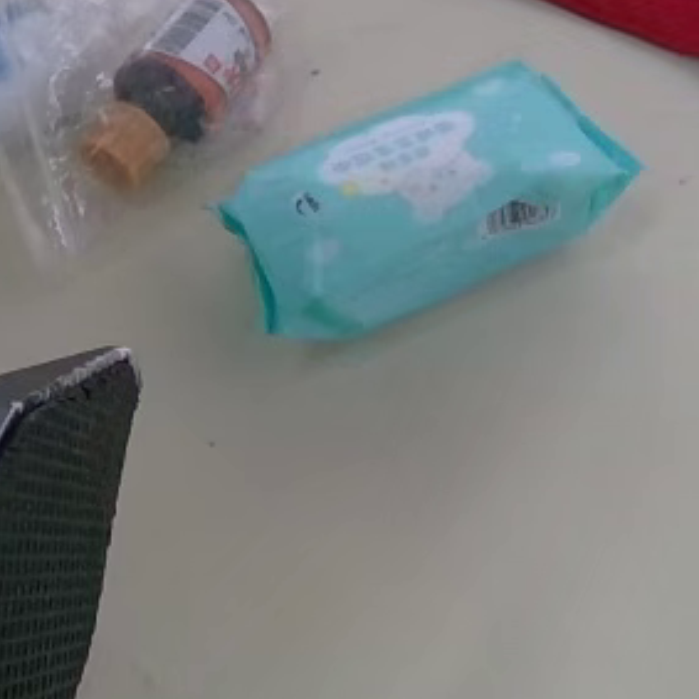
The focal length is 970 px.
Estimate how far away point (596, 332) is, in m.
0.23
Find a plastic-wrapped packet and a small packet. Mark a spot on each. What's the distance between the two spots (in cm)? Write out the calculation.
Plastic-wrapped packet: at (161, 75), depth ≈ 25.2 cm
Small packet: at (381, 218), depth ≈ 21.6 cm
Offset in the image plane ≈ 7.0 cm
Depth offset = 25.2 - 21.6 = 3.6 cm
Distance = sqrt(offset in the image plane^2 + depth offset^2) = sqrt(7.0^2 + 3.6^2) = 7.9 cm
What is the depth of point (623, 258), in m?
0.24
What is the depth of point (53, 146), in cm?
25.9
